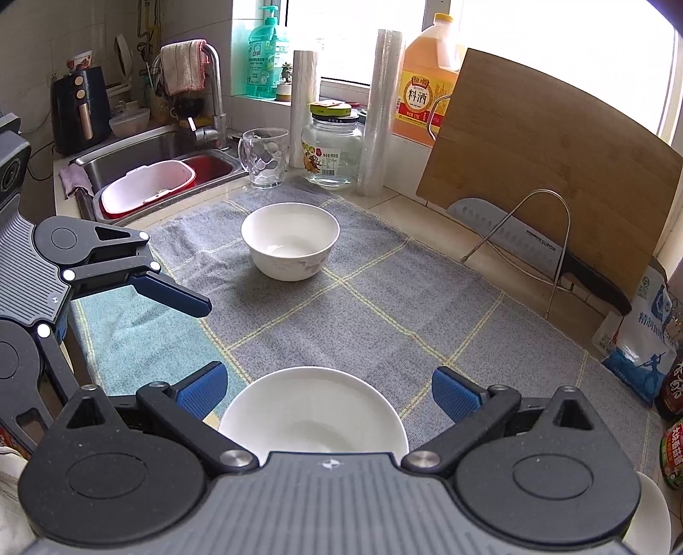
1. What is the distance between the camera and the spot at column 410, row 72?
43.5 cm.
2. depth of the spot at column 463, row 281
Estimated at 39.6 cm.
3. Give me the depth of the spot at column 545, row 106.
Roughly 29.6 cm.
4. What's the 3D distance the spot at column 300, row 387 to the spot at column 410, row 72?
Looks like 51.7 cm.
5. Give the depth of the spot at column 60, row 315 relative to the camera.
The camera is 11.7 cm from the spot at column 60, row 315.
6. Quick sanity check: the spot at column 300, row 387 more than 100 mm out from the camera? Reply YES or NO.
YES
